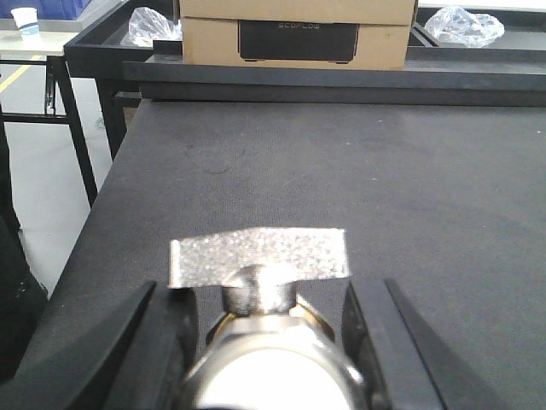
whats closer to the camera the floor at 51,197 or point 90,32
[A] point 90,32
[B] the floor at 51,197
[A] point 90,32
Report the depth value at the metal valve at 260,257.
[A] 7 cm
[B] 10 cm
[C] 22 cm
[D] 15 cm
[B] 10 cm
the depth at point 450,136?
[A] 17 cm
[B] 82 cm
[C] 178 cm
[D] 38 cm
[B] 82 cm
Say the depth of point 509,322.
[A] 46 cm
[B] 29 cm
[A] 46 cm
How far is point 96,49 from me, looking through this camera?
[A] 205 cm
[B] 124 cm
[B] 124 cm
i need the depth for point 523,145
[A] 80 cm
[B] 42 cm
[A] 80 cm
